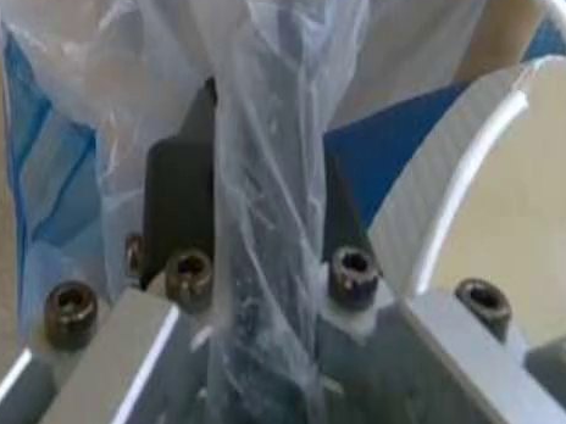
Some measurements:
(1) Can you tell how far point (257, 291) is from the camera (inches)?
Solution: 4.0
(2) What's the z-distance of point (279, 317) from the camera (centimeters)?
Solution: 10.1
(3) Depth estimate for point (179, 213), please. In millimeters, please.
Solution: 110
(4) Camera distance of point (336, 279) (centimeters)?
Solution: 10.6
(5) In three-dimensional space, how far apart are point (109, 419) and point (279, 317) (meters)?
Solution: 0.035
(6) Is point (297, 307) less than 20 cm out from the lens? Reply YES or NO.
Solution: YES
